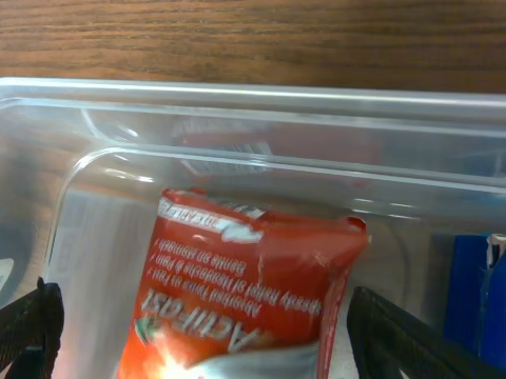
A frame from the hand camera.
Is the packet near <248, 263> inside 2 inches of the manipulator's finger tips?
yes
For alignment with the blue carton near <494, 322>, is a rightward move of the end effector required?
yes
